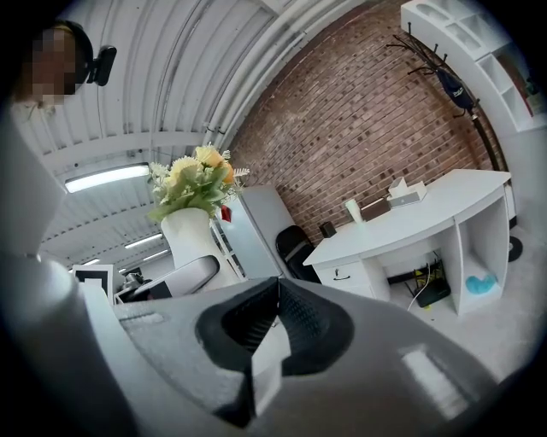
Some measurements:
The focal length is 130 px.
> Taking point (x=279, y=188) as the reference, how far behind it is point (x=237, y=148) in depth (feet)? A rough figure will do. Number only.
1
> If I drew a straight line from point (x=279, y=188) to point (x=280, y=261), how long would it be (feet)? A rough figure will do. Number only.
3
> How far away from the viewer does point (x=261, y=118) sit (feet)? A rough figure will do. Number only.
5
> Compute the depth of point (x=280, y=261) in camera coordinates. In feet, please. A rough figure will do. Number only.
4
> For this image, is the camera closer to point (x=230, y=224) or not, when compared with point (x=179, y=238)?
Nope.
